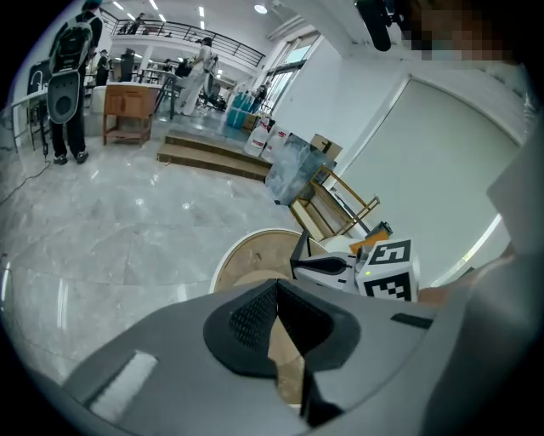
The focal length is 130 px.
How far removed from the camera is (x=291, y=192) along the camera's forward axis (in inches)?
61.77

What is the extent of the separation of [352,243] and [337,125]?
1.619 m

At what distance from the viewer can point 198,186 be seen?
114.6cm

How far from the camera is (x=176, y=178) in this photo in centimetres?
106.2

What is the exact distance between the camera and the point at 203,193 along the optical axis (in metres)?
1.112

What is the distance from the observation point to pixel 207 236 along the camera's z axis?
2.760 ft

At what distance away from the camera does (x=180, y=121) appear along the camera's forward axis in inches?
59.12

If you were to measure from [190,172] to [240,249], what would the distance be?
1297 mm

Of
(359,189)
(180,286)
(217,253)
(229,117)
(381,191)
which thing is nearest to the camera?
(180,286)

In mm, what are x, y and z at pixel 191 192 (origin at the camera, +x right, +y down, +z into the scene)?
(-751, -225, 1050)

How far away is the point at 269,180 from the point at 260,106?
414.2 cm

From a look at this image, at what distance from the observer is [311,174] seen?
143.9cm

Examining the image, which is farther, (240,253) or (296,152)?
(296,152)

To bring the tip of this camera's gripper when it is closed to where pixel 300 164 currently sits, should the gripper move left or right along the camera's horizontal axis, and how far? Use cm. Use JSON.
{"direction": "right", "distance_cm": 28.3}

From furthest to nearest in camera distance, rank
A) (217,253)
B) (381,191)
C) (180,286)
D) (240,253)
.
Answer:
1. (381,191)
2. (217,253)
3. (180,286)
4. (240,253)

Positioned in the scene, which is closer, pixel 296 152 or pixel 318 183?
pixel 296 152

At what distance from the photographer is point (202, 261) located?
2.307 ft

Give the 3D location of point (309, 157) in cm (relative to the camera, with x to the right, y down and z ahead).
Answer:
(38.1, -62.6, 125.5)

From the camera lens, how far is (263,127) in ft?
5.745

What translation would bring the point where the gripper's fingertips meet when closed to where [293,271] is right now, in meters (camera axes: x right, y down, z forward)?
(0.030, 0.051, 0.123)

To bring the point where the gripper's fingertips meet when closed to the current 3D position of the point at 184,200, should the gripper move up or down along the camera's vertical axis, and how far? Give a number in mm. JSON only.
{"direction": "up", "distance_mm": 187}

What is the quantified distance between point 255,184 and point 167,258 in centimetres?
137.8

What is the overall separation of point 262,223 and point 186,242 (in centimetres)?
68.0

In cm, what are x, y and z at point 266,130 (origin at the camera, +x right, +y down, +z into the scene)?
(-11.3, -135.8, 180.9)

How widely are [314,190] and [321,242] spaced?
85.5 centimetres

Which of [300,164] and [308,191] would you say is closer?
[300,164]

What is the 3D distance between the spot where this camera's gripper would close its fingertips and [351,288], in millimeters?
114
